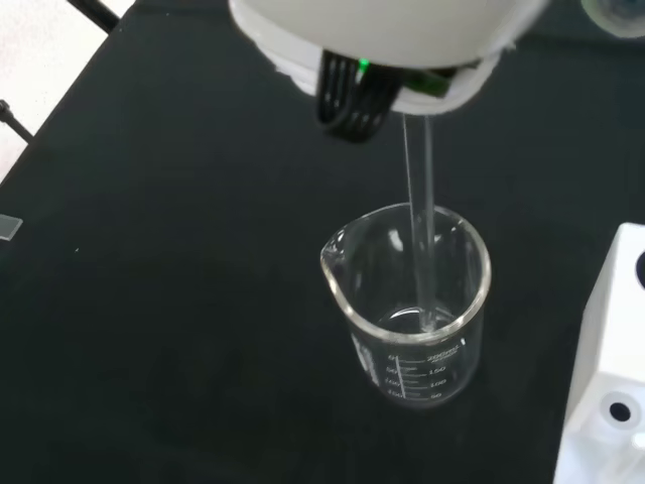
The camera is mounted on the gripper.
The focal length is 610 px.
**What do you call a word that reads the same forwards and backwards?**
A palindrome

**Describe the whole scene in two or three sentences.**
A gripper at the top of the view is above a clear glass beaker, with a thin transparent rod reaching down into it. The beaker stands on a dark surface and has white markings on its side. Part of a white object with round holes is visible at the right edge.

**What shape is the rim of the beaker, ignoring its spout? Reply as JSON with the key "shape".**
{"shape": "round"}

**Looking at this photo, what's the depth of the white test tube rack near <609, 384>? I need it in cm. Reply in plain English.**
Somewhere near 24 cm.

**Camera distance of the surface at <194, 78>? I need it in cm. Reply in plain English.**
I'd say 50 cm.

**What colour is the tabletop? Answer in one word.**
Black

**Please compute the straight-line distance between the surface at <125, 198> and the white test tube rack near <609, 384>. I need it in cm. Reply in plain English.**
~33 cm

